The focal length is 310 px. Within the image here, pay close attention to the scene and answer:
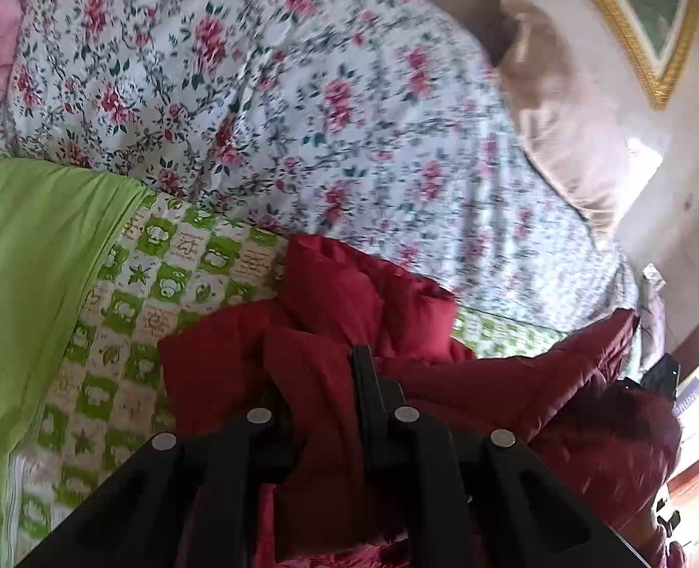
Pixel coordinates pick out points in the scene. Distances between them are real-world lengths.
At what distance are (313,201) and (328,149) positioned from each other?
7.0 cm

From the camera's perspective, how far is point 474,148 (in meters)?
0.335

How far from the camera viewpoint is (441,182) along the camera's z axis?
36.3 cm

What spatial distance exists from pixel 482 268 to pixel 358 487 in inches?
18.72

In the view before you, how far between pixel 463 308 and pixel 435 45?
0.435 metres

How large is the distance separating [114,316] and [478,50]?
51.3 centimetres

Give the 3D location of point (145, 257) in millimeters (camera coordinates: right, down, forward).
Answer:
(-226, -28, 295)

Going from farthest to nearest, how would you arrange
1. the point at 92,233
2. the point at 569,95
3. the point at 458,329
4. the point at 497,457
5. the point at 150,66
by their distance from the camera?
the point at 458,329 > the point at 569,95 > the point at 92,233 > the point at 150,66 > the point at 497,457

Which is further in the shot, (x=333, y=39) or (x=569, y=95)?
(x=569, y=95)

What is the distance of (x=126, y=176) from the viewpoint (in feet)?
0.937

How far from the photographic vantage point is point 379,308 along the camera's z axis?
0.378 meters

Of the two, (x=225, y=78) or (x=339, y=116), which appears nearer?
(x=225, y=78)

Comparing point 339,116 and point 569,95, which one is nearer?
point 339,116

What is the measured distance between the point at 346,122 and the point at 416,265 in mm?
247

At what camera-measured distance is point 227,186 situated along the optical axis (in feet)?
1.102

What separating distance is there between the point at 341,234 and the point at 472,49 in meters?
0.296

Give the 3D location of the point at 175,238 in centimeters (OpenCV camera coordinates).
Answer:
(-19.8, -5.1, 31.6)

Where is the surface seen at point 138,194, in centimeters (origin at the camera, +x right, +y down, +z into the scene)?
(-24.3, -10.3, 29.3)

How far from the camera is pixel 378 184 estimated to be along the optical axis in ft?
1.163

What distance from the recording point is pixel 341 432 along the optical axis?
0.262ft

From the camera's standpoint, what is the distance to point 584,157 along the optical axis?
39.7 centimetres

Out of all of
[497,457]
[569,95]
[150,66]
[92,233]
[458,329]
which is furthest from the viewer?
[458,329]

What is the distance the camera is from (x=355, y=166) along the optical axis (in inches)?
13.09
